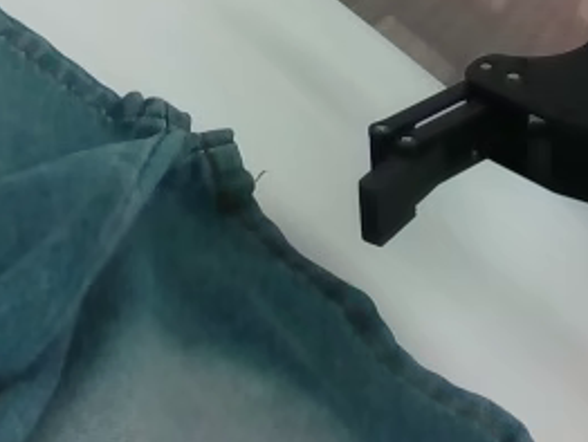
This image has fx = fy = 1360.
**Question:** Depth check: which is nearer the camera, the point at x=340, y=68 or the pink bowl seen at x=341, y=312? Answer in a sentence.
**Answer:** The camera can't see the pink bowl from here.

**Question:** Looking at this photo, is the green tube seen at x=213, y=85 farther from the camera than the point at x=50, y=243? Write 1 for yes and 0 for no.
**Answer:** I can't spot any green tube.

**Question:** Locate any hems and estimate the distance from the camera (inches).
**Answer:** x=1, y=28, 19.0 in

